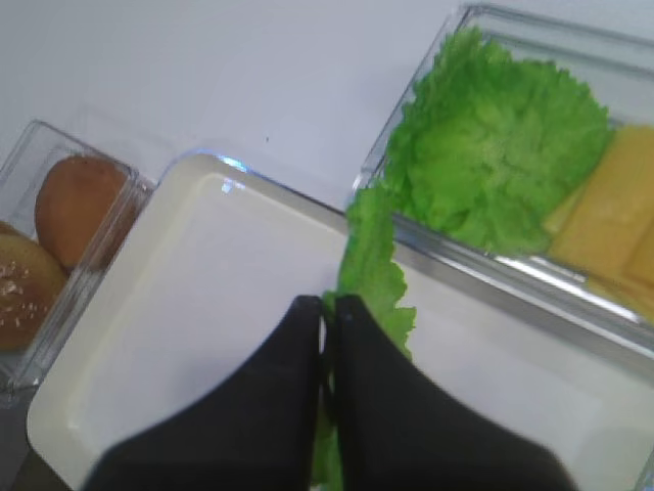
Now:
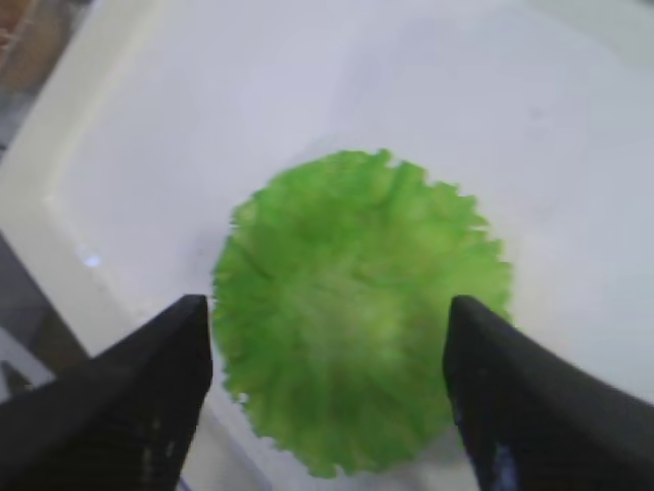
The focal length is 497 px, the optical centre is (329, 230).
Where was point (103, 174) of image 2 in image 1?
[114, 401]
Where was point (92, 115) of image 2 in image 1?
[104, 355]
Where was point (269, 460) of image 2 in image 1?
out of view
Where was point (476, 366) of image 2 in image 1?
on the gripper
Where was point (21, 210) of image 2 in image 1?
[50, 436]
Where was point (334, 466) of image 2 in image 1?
out of view
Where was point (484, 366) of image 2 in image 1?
on the gripper
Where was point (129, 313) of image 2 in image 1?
out of view
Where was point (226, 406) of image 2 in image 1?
out of view
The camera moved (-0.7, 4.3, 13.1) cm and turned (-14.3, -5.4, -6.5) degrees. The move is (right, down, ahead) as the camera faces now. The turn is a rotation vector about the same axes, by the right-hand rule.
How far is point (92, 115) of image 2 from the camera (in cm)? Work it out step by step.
Same point in image 1: (104, 355)
Lens distortion: small
Without the rotation = (104, 355) rotated by (14.3, 5.4, 6.5) degrees = (158, 204)
Parallax in y = 204 - 115 = 89 px
Pixels from centre = 204 - 230 = -26 px
Depth = (focal length * move down - pixels from centre * move ahead) / parallax = (497 * 4.3 - (-26) * 13.1) / 89 = (2137.1 - (-340.6)) / 89 = 2477.7 / 89 = 27.8 cm
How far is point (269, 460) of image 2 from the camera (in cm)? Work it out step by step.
Same point in image 1: out of view, so can't triangulate
Depth by eye: about 21.6 cm
